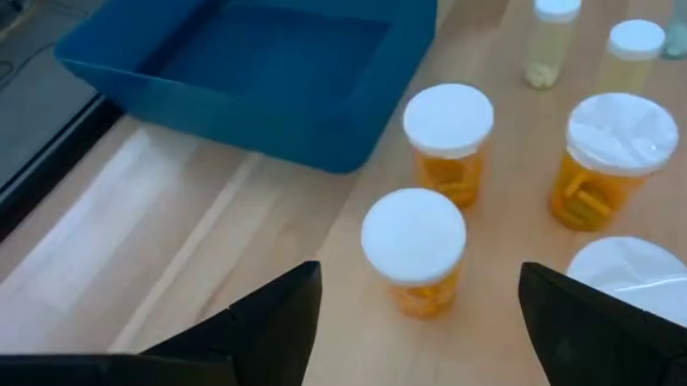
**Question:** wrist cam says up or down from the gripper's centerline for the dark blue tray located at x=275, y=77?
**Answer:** Needs to go up.

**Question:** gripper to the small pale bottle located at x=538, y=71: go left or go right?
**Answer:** I'm going with right.

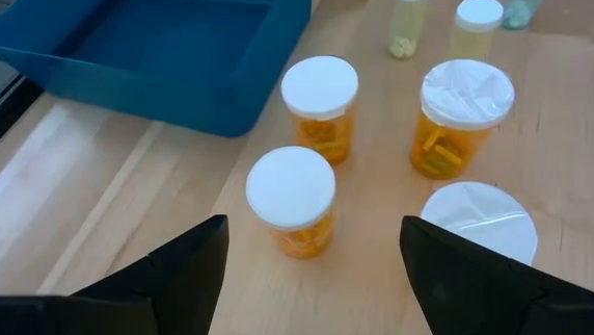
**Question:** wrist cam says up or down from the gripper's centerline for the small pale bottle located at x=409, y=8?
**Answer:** Needs to go up.

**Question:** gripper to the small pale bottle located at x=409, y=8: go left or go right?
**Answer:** I'm going with right.

